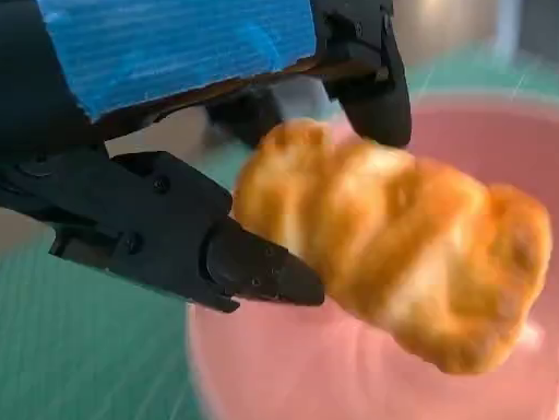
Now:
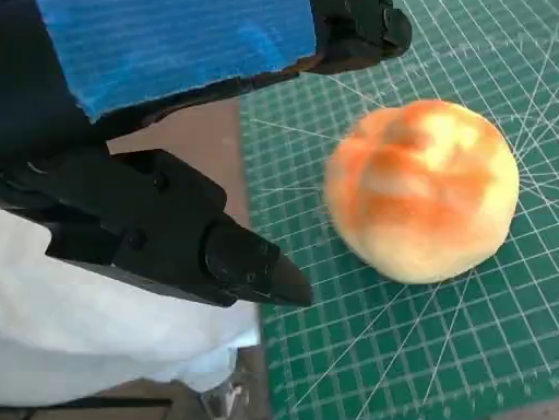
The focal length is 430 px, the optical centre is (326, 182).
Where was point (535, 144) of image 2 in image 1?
out of view
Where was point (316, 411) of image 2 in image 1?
out of view
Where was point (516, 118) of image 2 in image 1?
out of view
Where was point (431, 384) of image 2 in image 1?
out of view
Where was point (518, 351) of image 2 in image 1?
out of view
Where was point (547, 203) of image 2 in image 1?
out of view
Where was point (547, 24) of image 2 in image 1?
out of view
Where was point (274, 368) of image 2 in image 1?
out of view
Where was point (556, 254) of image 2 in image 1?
out of view
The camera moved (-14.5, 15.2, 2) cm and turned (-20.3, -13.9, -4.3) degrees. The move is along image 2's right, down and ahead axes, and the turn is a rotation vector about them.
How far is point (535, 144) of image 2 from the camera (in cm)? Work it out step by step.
In image 1: out of view, so can't triangulate
Depth ≈ 18.3 cm
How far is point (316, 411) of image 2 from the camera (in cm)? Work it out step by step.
In image 1: out of view, so can't triangulate
Depth ≈ 16.1 cm
